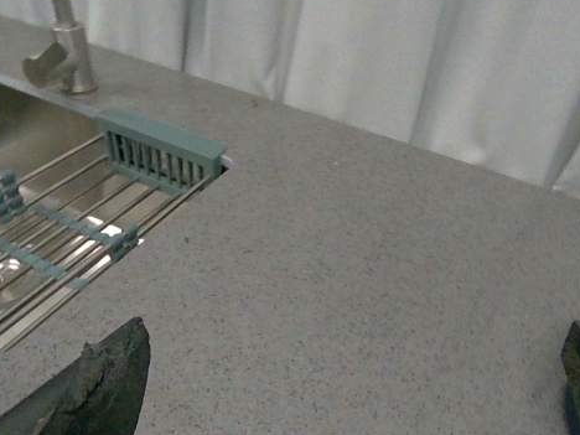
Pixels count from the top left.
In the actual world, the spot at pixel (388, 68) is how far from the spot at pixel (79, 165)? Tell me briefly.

roughly 18in

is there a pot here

No

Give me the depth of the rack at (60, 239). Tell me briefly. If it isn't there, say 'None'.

Around 23in.

